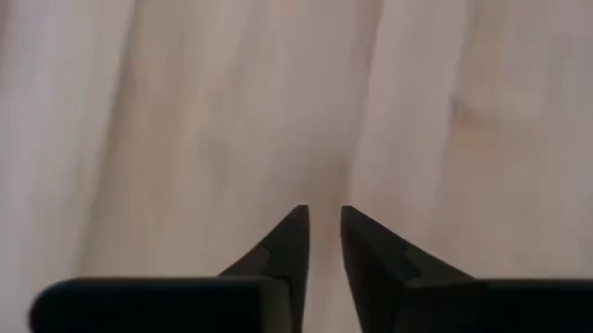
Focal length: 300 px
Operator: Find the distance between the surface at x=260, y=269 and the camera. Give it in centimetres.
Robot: Somewhere near 6.3 cm.
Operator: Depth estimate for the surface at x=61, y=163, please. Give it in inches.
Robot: 6.8 in or so.
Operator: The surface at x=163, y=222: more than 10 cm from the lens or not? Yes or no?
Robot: yes
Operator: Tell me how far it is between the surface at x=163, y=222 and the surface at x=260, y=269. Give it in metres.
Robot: It's about 0.124 m.
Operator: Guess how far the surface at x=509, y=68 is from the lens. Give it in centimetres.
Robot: That's 16.3 cm.
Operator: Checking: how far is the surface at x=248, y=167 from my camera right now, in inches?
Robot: Estimated at 6.5 in.
